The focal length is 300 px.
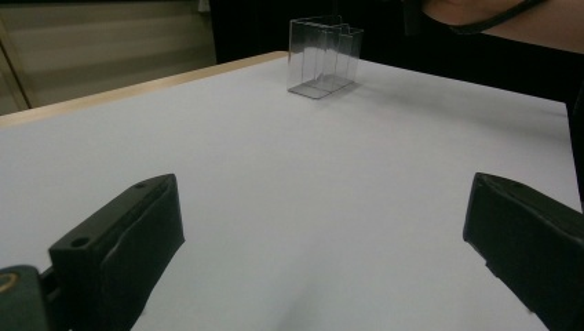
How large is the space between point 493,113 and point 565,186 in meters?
0.182

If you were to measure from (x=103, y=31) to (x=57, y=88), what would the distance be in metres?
0.326

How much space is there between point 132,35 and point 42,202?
1.472 m

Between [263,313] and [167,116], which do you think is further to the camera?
[167,116]

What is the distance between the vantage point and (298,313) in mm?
168

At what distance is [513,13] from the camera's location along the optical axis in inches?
13.78

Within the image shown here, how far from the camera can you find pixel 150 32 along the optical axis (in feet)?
4.827

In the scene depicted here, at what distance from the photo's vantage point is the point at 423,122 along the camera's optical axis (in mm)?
400

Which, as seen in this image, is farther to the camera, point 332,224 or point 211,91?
point 211,91

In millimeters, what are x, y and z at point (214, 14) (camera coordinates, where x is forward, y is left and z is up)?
(1299, 342, 661)

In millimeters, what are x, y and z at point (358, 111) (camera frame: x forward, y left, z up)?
(419, -93, 77)

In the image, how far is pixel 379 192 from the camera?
26.7 centimetres

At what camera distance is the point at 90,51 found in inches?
52.22

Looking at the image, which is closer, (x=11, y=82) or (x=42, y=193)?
(x=42, y=193)

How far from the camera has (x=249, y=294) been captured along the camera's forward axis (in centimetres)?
17.6

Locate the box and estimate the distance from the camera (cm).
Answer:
[324, 55], 41.3 cm

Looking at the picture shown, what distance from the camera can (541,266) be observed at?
6.9 cm

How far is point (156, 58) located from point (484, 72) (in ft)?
4.831
